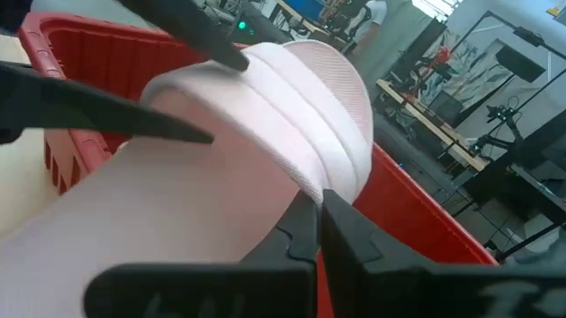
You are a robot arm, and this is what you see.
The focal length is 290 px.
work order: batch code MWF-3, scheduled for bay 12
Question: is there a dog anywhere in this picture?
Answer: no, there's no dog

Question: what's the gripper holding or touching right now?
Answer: it's gripping a folded piece of pale pinkish-white cloth.

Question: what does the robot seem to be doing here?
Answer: it seems to be handling a piece of light-coloured fabric at a bin.

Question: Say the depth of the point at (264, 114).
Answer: around 4.7 in

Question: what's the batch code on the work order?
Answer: the batch code is MWF-3.

